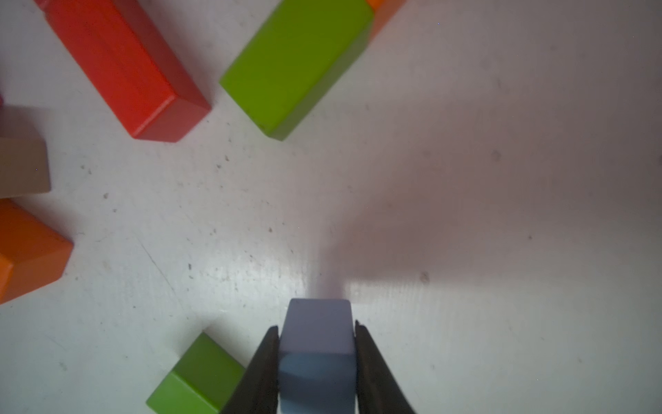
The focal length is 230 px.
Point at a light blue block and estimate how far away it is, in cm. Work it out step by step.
Position in the image: (316, 351)
Edges: (279, 356), (355, 356)
Size in pixels = 355 - 279 = 76 px
Actual size ≈ 2.6 cm
Distance from the camera = focal length × actual size / size in pixels = 230 × 2.6 / 76 = 7.9 cm
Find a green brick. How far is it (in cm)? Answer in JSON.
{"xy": [311, 38], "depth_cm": 9.7}
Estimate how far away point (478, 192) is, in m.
0.126
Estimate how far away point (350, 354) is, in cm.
7.6
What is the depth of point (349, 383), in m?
0.079
